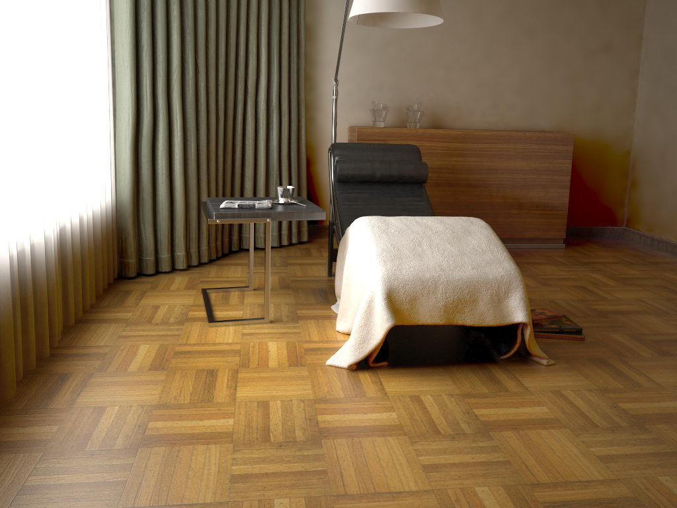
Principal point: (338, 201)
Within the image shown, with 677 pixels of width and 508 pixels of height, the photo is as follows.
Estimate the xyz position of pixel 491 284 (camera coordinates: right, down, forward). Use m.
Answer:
(0.59, 0.32, 2.26)

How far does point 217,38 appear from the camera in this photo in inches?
145

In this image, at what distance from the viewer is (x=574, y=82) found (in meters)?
4.83

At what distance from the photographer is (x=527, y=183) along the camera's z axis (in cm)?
443

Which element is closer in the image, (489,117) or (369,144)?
(369,144)

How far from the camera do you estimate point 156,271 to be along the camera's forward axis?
11.6ft

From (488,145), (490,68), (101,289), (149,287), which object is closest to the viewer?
(101,289)

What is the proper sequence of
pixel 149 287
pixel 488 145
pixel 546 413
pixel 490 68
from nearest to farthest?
pixel 546 413
pixel 149 287
pixel 488 145
pixel 490 68

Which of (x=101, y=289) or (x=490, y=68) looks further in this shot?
(x=490, y=68)

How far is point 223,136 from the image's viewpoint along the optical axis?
3.79 meters

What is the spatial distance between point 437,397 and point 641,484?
0.66 meters

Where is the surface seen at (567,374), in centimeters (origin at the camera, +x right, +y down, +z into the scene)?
(88, 66, 224)

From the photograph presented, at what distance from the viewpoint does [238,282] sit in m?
3.35

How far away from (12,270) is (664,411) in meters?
2.22

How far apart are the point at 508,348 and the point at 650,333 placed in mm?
858

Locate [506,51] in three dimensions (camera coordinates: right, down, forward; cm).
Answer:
(136, -121, 472)

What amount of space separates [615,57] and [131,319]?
428 cm

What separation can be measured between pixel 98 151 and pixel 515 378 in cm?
213

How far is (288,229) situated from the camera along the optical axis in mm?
4292

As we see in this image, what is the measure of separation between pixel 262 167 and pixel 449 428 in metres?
2.62

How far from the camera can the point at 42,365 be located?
2183 mm

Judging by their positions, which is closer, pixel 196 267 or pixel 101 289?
pixel 101 289

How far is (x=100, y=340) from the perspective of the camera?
244cm
